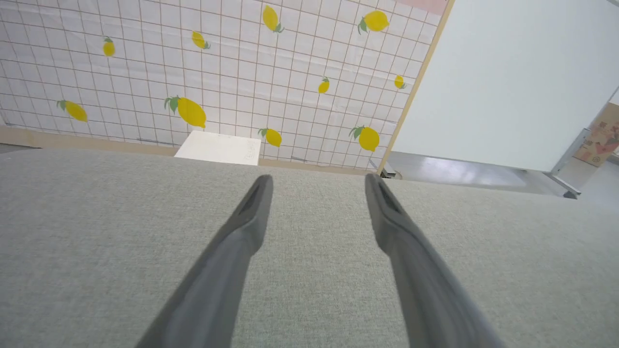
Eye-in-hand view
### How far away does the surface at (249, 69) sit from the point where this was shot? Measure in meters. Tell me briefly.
The depth of the surface at (249, 69) is 0.691 meters.

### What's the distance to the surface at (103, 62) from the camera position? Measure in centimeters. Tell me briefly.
The surface at (103, 62) has a depth from the camera of 63.6 centimeters.

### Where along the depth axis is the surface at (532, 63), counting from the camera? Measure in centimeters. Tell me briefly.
Along the camera's viewing axis, the surface at (532, 63) is 95.2 centimeters out.

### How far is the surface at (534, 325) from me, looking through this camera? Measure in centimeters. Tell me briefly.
Measured from the camera, the surface at (534, 325) is 18.3 centimeters away.

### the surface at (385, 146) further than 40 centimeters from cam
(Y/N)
Y

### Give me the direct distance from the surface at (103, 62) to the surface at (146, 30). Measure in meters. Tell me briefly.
distance from the surface at (103, 62) to the surface at (146, 30) is roughly 0.161 meters

